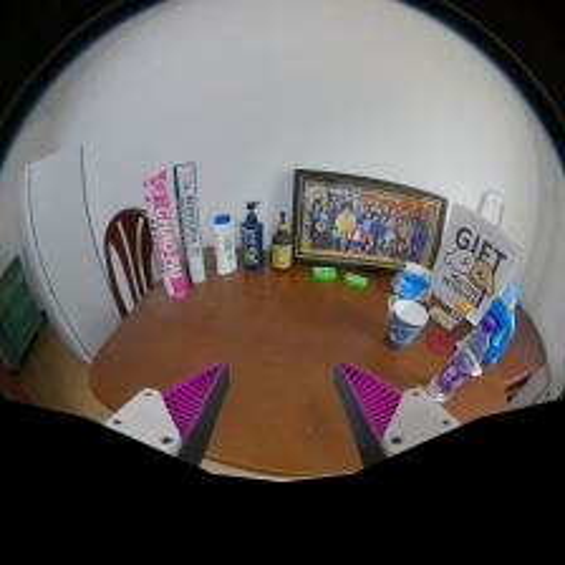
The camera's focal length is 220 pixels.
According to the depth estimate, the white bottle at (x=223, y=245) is 694mm from the camera.
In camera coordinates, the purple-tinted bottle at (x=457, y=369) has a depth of 290mm.
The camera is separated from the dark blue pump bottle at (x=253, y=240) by 713mm.
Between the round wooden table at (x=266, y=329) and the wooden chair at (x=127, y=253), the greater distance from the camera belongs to the wooden chair.
